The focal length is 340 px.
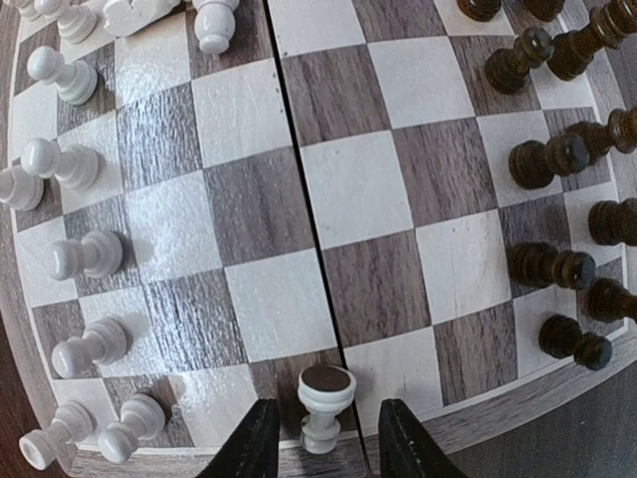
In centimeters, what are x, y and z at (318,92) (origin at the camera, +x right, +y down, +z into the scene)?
(-0.1, -4.4, 9.6)

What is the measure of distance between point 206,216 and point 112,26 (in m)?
0.078

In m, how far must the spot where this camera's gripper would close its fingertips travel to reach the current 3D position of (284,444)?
0.023

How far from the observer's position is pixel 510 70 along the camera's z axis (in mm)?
87

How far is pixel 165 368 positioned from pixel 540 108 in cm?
15.9

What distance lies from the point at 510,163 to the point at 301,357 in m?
0.090

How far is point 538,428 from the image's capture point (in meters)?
0.126

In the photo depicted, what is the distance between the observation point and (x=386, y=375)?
0.098 m

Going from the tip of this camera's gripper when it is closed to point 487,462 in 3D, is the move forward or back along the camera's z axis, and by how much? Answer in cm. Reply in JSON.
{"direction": "forward", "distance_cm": 3.4}

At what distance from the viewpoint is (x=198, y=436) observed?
9.9 cm

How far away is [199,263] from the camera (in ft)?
0.320

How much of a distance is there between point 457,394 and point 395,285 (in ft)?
0.149

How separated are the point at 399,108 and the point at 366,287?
5.5 centimetres

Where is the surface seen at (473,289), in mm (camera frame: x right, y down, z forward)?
(47, 17, 98)

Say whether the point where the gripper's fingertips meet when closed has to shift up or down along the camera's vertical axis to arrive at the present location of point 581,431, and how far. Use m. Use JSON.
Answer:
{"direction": "down", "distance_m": 0.053}

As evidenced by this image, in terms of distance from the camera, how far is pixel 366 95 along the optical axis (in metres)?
0.097

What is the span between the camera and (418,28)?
3.80 inches

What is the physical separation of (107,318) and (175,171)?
56mm

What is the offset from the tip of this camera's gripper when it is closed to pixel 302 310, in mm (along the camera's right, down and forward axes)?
(-8, -33, 6)

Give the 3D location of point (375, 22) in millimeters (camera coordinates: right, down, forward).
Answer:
(17, -71, 96)

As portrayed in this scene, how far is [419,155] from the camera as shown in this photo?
97 mm

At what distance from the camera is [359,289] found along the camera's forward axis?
9.8 centimetres
